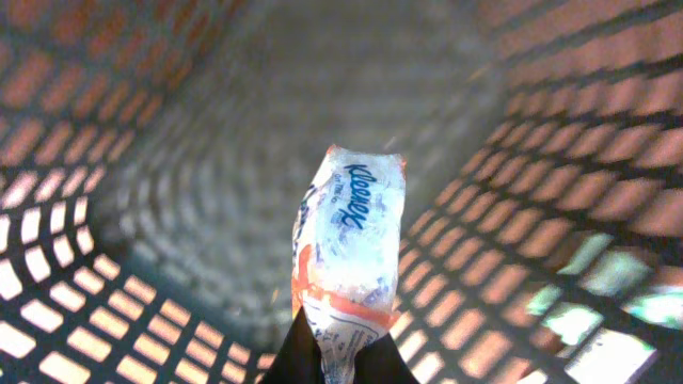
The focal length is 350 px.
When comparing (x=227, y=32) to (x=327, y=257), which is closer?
(x=327, y=257)

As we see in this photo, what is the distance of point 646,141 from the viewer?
0.584ft

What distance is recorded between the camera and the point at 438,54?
12.20 inches

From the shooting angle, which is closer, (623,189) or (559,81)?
(623,189)

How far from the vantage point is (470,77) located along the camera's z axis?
31.5cm

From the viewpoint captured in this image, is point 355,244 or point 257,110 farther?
point 257,110

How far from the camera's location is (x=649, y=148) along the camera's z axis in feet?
0.57

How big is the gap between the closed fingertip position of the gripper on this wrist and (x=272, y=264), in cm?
24.0

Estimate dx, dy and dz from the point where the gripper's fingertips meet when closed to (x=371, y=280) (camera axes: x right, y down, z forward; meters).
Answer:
(0.007, -0.015, -0.021)

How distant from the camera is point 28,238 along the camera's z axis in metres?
0.23

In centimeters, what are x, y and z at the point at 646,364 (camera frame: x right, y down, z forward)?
(10.7, 6.0, 12.0)

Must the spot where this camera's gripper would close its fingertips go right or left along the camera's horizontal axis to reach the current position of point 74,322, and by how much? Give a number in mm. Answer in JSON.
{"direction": "left", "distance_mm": 172}

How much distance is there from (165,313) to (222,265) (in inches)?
2.34

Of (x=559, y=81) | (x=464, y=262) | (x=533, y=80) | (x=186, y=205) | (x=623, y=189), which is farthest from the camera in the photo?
(x=186, y=205)

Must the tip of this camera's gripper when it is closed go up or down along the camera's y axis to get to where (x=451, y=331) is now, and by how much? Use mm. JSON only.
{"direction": "down", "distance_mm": 42}

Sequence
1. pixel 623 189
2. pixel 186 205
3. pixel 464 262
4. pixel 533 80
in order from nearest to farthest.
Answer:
pixel 623 189 < pixel 464 262 < pixel 533 80 < pixel 186 205

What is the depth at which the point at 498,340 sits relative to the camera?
16.6 centimetres

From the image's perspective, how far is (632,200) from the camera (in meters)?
0.17

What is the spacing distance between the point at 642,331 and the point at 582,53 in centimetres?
18.4

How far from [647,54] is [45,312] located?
1.266 feet

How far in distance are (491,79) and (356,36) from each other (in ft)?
0.42

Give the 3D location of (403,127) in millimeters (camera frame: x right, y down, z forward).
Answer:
(56, -60, 318)

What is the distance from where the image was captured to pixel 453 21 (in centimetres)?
30.4

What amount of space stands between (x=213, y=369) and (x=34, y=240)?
0.16 m

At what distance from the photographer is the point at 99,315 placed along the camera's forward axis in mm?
238

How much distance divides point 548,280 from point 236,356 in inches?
9.95

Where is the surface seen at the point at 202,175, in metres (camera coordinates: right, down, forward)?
(-0.122, -0.015, 0.302)
